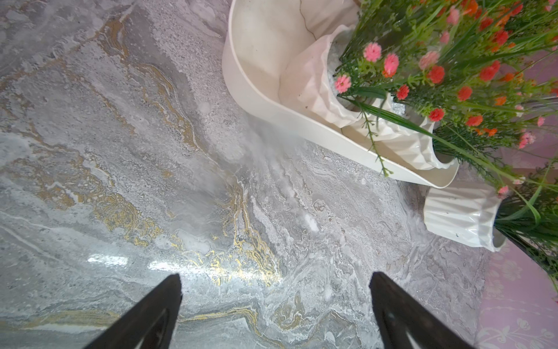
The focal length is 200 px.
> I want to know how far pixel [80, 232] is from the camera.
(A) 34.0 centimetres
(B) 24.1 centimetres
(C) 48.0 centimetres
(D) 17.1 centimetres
D
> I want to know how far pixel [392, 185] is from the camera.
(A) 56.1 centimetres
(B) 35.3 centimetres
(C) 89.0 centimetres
B
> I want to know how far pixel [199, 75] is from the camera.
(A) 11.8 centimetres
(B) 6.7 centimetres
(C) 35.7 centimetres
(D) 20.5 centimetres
D
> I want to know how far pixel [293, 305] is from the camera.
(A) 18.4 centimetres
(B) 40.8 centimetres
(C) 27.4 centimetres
C
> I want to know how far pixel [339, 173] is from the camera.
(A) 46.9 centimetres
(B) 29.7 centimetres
B
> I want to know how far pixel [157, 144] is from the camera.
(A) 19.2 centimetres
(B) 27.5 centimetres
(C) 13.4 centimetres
A
